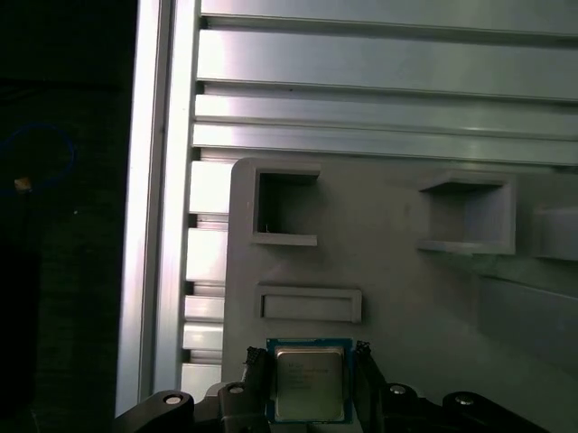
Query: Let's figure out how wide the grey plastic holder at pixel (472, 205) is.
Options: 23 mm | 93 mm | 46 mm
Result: 46 mm
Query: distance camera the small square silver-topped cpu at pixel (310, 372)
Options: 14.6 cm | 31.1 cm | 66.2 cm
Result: 14.6 cm
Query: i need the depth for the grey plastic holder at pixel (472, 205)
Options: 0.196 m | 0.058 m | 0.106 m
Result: 0.196 m
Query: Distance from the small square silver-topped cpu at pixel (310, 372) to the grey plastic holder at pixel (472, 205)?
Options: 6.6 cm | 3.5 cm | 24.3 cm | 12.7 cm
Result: 12.7 cm
